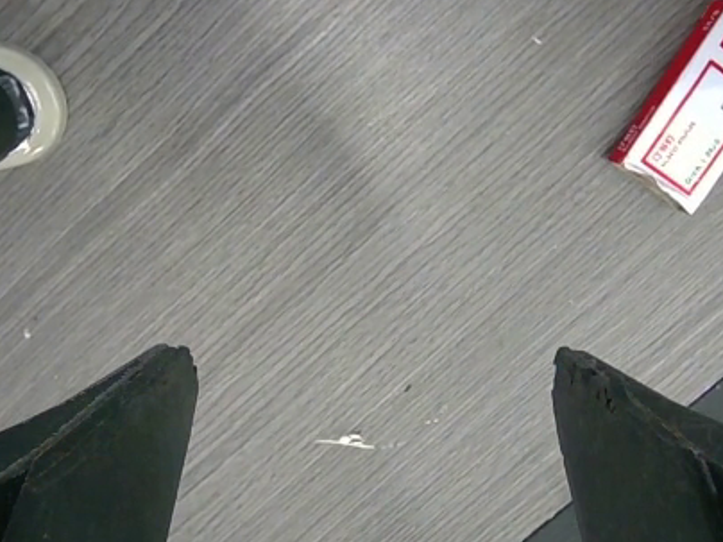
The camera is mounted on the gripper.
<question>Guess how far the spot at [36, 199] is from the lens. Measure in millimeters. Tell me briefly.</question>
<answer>The camera is 232 mm from the spot at [36, 199].</answer>
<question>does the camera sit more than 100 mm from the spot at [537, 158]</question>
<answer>Yes</answer>
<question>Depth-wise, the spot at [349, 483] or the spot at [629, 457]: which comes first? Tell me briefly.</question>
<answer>The spot at [629, 457].</answer>
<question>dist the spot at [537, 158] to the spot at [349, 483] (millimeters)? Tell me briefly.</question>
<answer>Somewhere around 151 mm.</answer>
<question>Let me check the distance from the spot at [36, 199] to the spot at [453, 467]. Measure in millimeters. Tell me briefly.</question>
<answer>About 192 mm.</answer>
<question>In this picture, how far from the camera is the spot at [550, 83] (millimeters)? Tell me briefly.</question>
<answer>The camera is 247 mm from the spot at [550, 83].</answer>
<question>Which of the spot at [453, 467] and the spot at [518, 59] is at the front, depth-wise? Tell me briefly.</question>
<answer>The spot at [518, 59] is in front.</answer>
